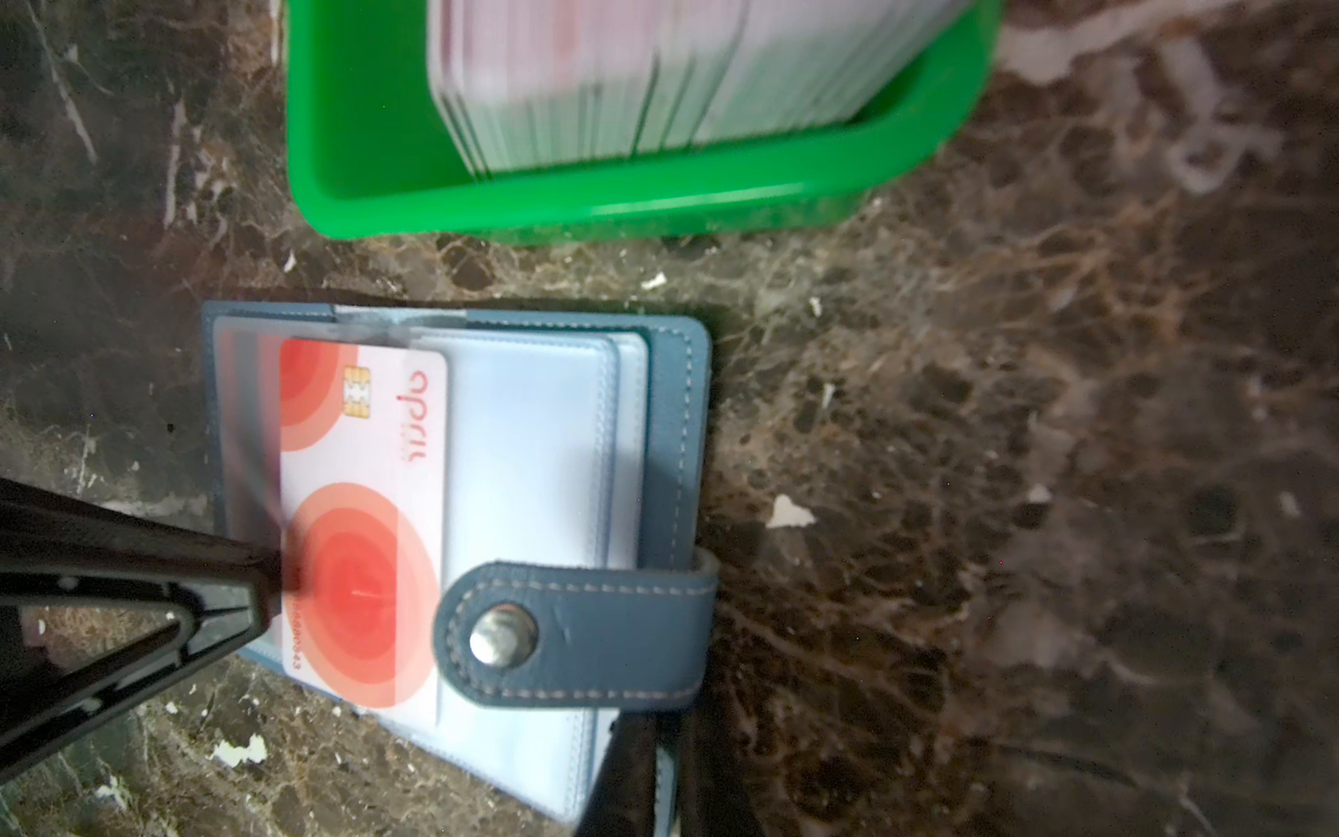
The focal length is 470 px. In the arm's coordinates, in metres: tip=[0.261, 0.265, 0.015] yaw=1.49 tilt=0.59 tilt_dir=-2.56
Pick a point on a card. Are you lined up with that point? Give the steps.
Card: at (360, 396)
Where the gripper would land: (674, 686)
Offset right in the image ~ -0.069 m
Offset up in the image ~ 0.058 m
Image right, in the arm's axes = (cos(yaw), sin(yaw)) = (cos(1.49), sin(1.49)) = (0.081, 0.997)
Image up, in the arm's axes = (-sin(yaw), cos(yaw)) = (-0.997, 0.081)
Move = offset right * image right + offset up * image up = -0.069 * (0.081, 0.997) + 0.058 * (-0.997, 0.081) = (-0.063, -0.064) m
New position = tip + move = (0.261, 0.265) + (-0.063, -0.064) = (0.198, 0.201) m
Distance to move = sqrt((-0.063)**2 + (-0.064)**2) = 0.090 m
Lined up (within 0.02 m)? 0.090 >= 0.02, so no
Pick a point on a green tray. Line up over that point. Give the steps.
Green tray: at (379, 178)
Where the gripper would land: (674, 686)
Offset right in the image ~ -0.038 m
Offset up in the image ~ 0.089 m
Image right, in the arm's axes = (cos(yaw), sin(yaw)) = (cos(1.49), sin(1.49)) = (0.081, 0.997)
Image up, in the arm's axes = (-sin(yaw), cos(yaw)) = (-0.997, 0.081)
Move = offset right * image right + offset up * image up = -0.038 * (0.081, 0.997) + 0.089 * (-0.997, 0.081) = (-0.092, -0.031) m
New position = tip + move = (0.261, 0.265) + (-0.092, -0.031) = (0.169, 0.234) m
Distance to move = sqrt((-0.092)**2 + (-0.031)**2) = 0.097 m
Lined up before moving (within 0.02 m)? 0.097 >= 0.02, so no
